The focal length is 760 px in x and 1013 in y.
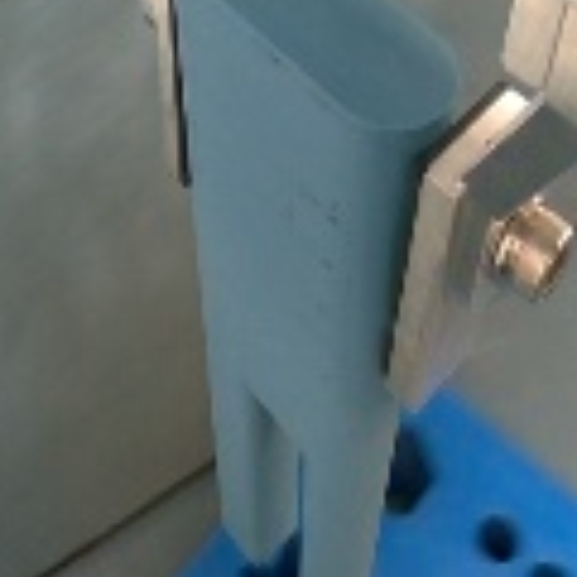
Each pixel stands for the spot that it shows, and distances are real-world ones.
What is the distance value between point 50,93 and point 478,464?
24.8 cm

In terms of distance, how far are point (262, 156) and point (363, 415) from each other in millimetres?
48

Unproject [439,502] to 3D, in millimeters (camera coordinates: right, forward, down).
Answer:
(69, 343, 74)

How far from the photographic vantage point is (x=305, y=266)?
0.15 meters

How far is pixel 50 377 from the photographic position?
14.86 inches

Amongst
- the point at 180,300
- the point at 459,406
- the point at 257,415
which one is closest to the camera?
the point at 257,415

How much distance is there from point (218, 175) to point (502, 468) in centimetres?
23.8

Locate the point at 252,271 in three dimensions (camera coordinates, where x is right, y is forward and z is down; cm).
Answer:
(-0.8, 16.6, -0.2)

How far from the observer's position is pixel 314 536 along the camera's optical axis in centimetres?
19.1

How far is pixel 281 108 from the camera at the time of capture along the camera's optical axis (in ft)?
0.43

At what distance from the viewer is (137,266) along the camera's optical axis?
394 millimetres

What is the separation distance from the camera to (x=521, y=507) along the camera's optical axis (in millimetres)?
340

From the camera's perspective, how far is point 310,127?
129mm

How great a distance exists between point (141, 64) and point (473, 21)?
0.20 metres

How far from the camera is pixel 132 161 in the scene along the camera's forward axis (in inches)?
15.45

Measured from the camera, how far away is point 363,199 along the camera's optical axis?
0.421 ft

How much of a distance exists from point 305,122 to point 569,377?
355 millimetres

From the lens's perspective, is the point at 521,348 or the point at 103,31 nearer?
the point at 103,31

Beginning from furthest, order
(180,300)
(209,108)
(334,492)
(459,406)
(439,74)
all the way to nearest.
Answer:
(180,300), (459,406), (334,492), (209,108), (439,74)

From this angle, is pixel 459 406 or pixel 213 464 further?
pixel 213 464

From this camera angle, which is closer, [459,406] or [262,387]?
[262,387]

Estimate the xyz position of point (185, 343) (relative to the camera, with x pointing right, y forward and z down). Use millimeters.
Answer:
(-56, 405, 23)

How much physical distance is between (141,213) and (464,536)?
20.1cm
